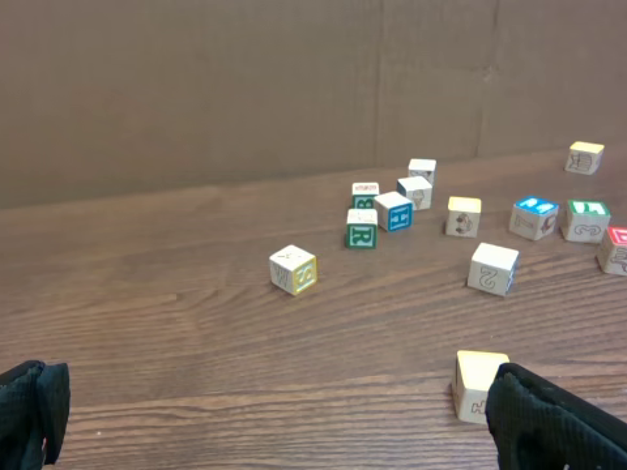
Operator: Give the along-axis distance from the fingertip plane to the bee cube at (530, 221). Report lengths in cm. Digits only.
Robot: 30.8
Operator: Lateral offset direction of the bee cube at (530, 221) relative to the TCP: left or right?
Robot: right
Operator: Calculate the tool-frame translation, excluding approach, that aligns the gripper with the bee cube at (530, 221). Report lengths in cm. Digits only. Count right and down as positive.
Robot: (26.5, 9.7)
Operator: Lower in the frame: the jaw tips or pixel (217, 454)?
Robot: pixel (217, 454)
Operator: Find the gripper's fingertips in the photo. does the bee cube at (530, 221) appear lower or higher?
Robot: higher
